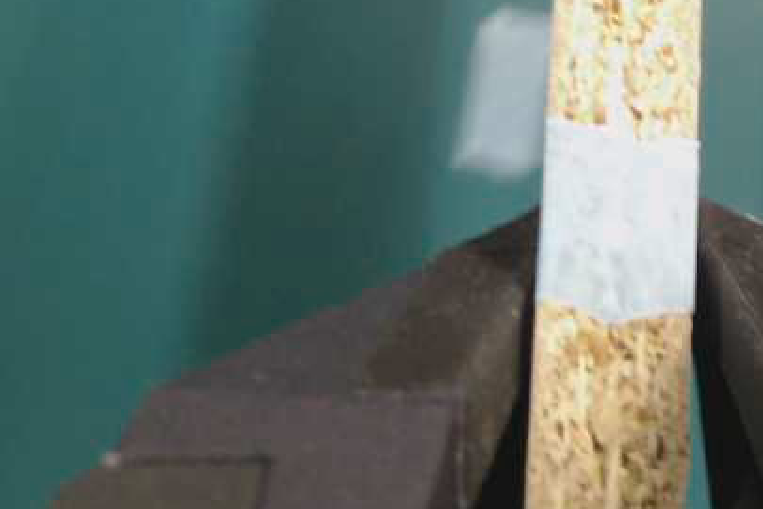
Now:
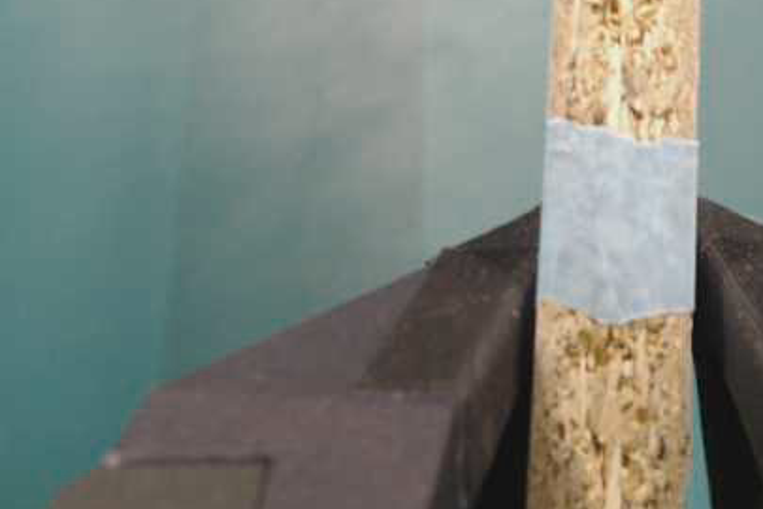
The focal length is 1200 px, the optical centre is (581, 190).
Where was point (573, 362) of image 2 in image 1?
moved
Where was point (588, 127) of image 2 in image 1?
moved
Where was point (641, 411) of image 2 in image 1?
moved
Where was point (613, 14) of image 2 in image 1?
moved
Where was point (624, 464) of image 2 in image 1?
moved
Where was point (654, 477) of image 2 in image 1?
moved
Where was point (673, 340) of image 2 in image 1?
moved
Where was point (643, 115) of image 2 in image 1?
moved
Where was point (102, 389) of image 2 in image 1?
out of view
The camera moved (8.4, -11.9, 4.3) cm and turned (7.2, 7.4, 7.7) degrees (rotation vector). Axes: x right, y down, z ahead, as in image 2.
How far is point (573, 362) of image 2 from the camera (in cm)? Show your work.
In image 1: it moved, so can't triangulate
Estimated depth ~ 11.2 cm
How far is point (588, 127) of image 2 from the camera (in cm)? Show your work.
In image 1: it moved, so can't triangulate
Estimated depth ~ 11.7 cm
